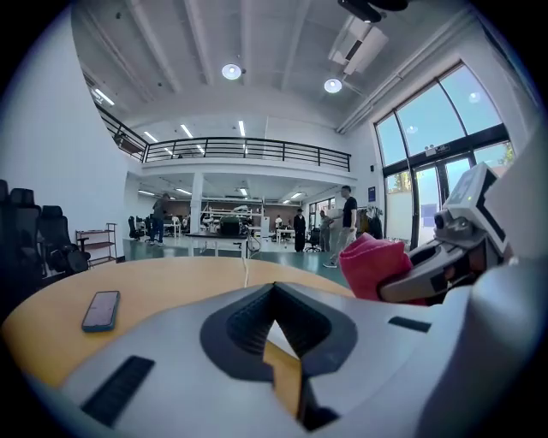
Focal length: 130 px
(1) Is the separation between pixel <278, 121> and the camera under 7.1 feet? (yes/no)
Solution: no
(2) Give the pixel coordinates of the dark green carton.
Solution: The camera can't see the dark green carton from here.
